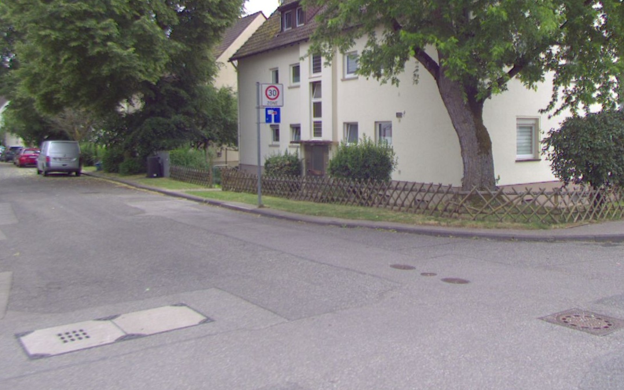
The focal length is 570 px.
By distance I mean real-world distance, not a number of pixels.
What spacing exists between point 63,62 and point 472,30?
60.3 feet

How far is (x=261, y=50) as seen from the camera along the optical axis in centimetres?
3013

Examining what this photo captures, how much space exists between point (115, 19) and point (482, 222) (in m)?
19.3

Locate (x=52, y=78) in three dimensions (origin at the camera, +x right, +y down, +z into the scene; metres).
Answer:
(-13.21, -5.80, 30.50)

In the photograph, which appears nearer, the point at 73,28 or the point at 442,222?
the point at 442,222

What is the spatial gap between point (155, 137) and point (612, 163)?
22641 mm

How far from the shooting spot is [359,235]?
10250 millimetres

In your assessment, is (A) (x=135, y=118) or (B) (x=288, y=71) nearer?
(B) (x=288, y=71)

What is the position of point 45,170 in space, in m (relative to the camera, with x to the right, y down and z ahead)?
(-14.51, -1.40, 33.04)

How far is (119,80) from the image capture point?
29.4 metres

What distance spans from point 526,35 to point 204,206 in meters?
9.07

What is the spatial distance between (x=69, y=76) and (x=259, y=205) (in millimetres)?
17156

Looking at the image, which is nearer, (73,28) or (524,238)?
(524,238)

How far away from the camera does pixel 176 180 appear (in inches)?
948

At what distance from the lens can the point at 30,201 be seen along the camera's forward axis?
17070mm

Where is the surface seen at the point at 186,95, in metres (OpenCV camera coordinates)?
(-6.61, -5.13, 30.98)

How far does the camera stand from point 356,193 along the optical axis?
586 inches

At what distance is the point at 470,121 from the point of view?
13.7 m

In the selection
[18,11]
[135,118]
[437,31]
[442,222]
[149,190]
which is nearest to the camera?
[442,222]

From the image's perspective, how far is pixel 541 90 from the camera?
1917cm

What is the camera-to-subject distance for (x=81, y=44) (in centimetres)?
2474

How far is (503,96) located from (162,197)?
37.1 ft

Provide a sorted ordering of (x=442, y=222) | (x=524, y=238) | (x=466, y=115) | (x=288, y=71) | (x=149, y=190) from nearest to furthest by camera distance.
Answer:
1. (x=524, y=238)
2. (x=442, y=222)
3. (x=466, y=115)
4. (x=149, y=190)
5. (x=288, y=71)
